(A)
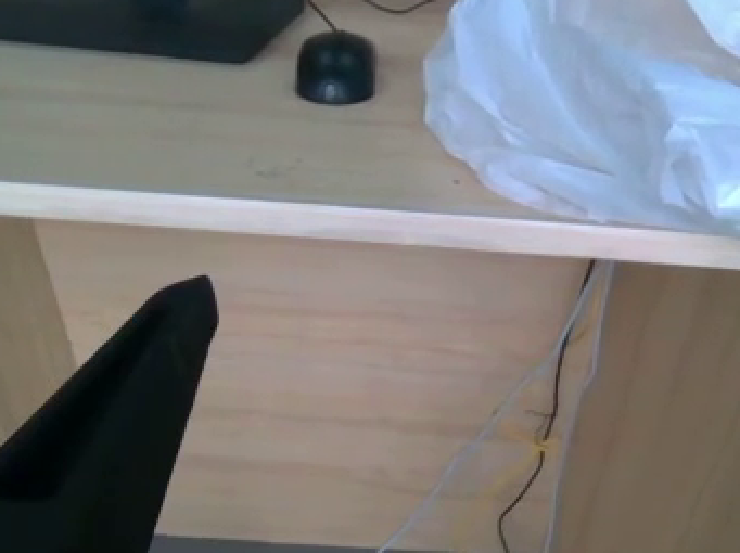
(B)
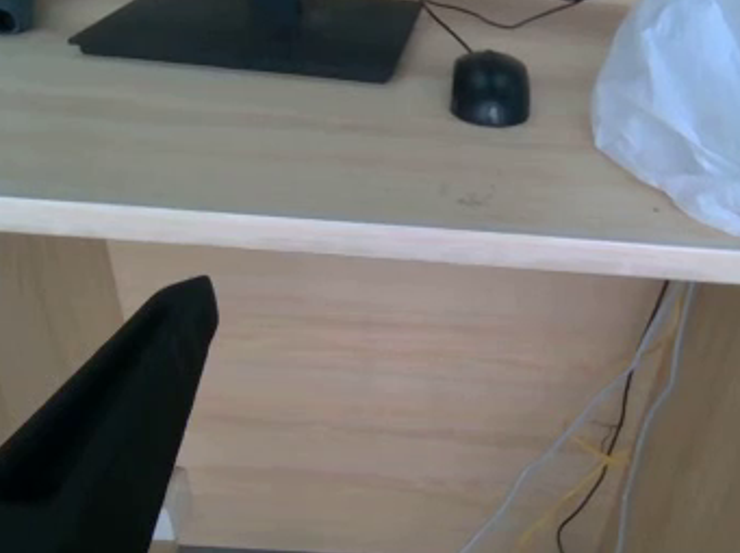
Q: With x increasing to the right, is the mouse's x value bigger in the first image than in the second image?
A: no
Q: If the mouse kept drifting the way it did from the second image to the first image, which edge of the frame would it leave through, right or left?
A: left
